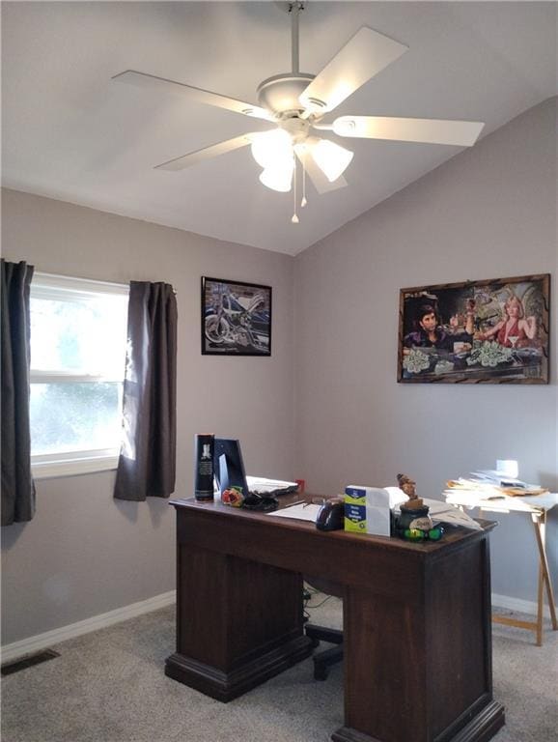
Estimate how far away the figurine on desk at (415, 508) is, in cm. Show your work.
Opposite edges: (398, 475), (439, 540)
Real size ≈ 27.1 cm
Apparent size = √((439 - 398)² + (540 - 475)²) = 77 px
Focal length ≈ 600 px
Distance = focal length × real size / apparent size = 600 × 27.1 / 77 = 211.2 cm
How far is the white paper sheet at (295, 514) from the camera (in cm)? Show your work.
Opposite edges: (267, 514), (315, 522)
Real size ≈ 20.2 cm
Apparent size = √((315 - 267)² + (522 - 514)²) = 49 px
Distance = focal length × real size / apparent size = 600 × 20.2 / 49 = 247.3 cm
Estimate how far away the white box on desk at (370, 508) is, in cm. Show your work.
Opposite edges: (366, 486), (366, 534)
Real size ≈ 17.3 cm
Apparent size = 534 - 486 = 48 px
Distance = focal length × real size / apparent size = 600 × 17.3 / 48 = 216.2 cm
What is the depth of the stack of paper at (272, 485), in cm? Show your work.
Opposite edges: (246, 483), (297, 487)
Real size ≈ 24.9 cm
Apparent size = √((297 - 246)² + (487 - 483)²) = 51 px
Distance = focal length × real size / apparent size = 600 × 24.9 / 51 = 292.9 cm
